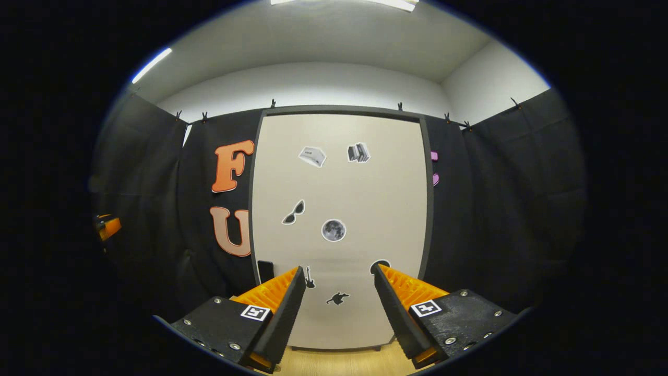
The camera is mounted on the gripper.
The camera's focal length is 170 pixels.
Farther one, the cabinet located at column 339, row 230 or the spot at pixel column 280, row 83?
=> The spot at pixel column 280, row 83.
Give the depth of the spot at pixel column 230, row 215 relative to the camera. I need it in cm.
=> 77.8 cm.
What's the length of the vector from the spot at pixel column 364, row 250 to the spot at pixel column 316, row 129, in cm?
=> 29.3 cm.
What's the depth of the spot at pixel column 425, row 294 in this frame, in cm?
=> 7.7 cm.
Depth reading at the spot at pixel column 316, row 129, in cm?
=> 32.1 cm.
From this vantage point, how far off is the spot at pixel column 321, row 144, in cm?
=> 31.8 cm.
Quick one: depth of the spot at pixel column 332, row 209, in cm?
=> 30.6 cm.
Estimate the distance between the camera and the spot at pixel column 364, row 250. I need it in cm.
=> 29.9 cm.
